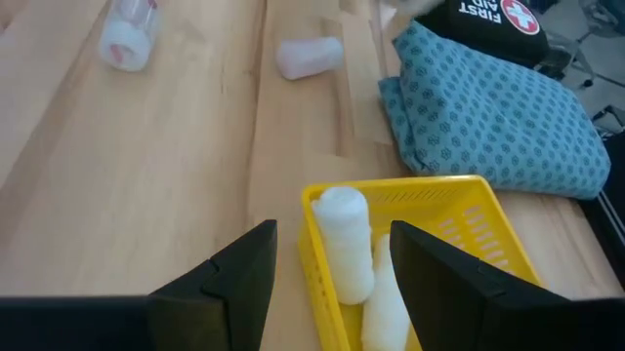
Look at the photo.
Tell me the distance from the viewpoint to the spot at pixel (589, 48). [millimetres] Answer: About 3028 millimetres.
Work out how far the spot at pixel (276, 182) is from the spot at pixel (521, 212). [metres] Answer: About 0.261 metres.
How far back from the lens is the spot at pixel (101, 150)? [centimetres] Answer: About 20.7 centimetres.
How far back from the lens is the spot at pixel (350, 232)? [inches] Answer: About 6.8 inches.
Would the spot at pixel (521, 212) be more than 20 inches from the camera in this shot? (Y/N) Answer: N.
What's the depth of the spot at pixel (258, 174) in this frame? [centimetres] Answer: About 24.0 centimetres.
